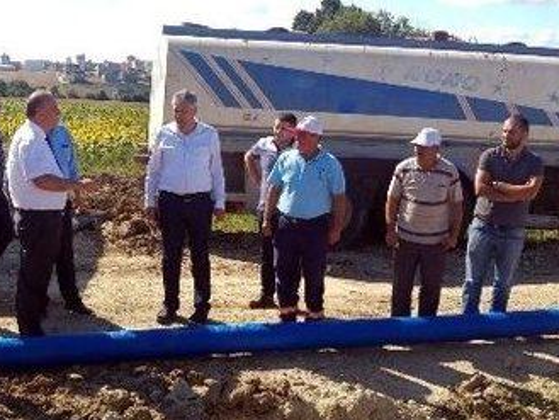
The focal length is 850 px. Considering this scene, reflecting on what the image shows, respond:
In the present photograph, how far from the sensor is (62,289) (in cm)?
749

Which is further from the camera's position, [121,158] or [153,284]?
[121,158]

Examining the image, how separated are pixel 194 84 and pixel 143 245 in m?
2.24

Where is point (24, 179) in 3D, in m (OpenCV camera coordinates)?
(-1.75, -0.21, 5.69)

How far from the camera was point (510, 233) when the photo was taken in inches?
270

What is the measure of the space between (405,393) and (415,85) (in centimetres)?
621

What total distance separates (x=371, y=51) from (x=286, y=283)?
18.4 ft

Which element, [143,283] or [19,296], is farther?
[143,283]

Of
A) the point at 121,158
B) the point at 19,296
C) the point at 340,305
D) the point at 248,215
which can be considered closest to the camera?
the point at 19,296

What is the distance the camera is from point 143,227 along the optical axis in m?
11.0

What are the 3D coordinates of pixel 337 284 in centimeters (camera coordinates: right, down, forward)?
(64, 84, 965)

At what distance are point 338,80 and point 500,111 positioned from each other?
7.24 feet

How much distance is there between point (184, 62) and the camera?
11062 millimetres

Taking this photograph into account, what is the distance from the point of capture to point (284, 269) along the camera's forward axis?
6.69 metres

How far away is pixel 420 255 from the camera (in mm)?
6806

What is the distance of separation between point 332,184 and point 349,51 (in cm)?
530

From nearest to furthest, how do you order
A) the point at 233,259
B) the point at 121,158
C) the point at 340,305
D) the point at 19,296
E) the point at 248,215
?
the point at 19,296 < the point at 340,305 < the point at 233,259 < the point at 248,215 < the point at 121,158

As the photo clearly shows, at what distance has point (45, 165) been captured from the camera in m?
5.68

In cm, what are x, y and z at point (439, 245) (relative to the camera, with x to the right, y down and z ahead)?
(122, 28, 675)

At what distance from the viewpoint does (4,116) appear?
97.7 ft

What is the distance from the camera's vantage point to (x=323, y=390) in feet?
19.6

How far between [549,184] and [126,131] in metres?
17.2
